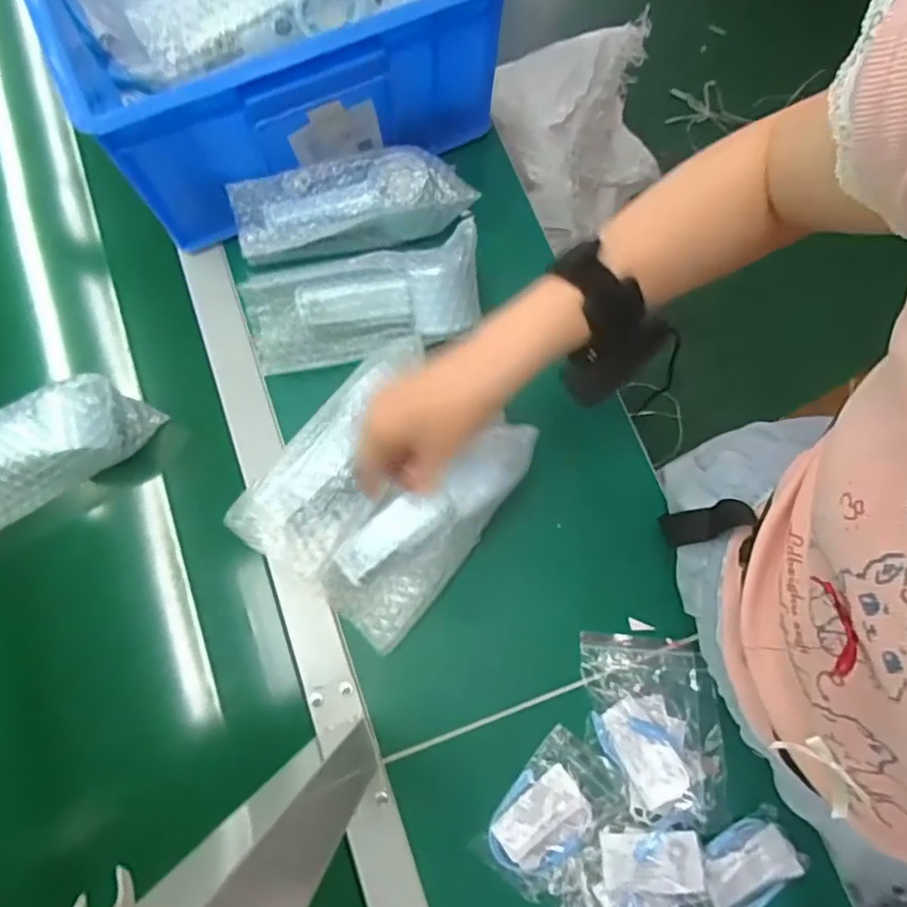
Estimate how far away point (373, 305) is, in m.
0.506
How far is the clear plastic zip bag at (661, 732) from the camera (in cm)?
46.5
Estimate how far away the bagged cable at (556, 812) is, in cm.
45.8
